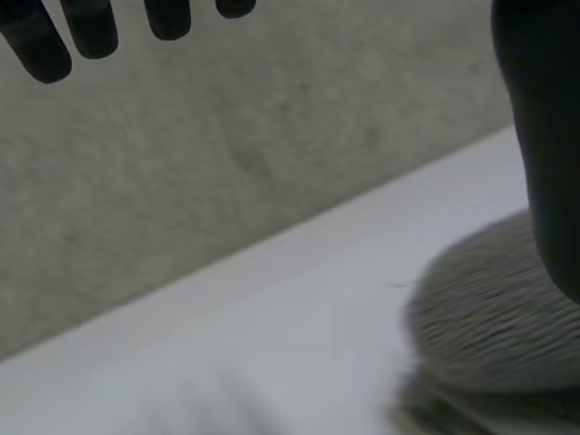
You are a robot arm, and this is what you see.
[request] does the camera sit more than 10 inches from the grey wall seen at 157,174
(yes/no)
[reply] Yes.
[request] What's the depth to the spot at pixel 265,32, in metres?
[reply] 0.65
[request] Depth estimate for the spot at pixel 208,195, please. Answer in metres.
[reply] 0.64
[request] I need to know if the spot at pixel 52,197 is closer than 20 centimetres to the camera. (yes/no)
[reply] No.
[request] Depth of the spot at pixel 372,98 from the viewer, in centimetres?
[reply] 72
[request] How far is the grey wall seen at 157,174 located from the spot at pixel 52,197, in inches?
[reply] 5
